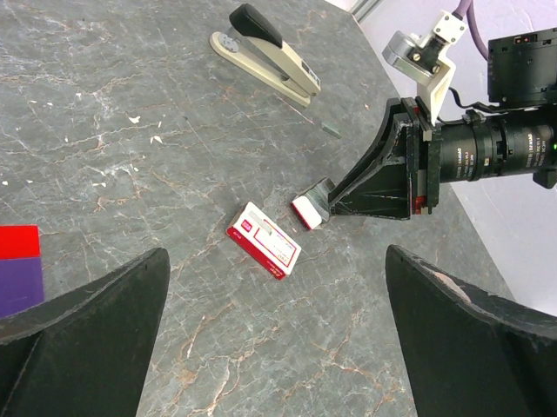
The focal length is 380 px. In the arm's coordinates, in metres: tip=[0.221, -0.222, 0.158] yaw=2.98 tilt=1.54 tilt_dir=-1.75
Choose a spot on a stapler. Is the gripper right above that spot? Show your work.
Stapler: pixel (252, 34)
Going straight down, the gripper lands at: (141, 349)
Gap right in the picture ≈ 0.031 m
Gap up in the picture ≈ 0.346 m
Picture right, in the arm's axes = (cos(yaw), sin(yaw)) = (cos(2.98), sin(2.98)) = (-0.987, 0.161)
Picture up, in the arm's axes = (-sin(yaw), cos(yaw)) = (-0.161, -0.987)
Move = gap right × picture right + gap up × picture up = 0.031 × (-0.987, 0.161) + 0.346 × (-0.161, -0.987) = (-0.086, -0.337) m
Goal = tip + move = (0.221, -0.222) + (-0.086, -0.337) = (0.135, -0.559) m
Distance to move = √((-0.086)² + (-0.337)²) = 0.348 m
Lined up (within 0.02 m)? 0.348 ≥ 0.02, so no
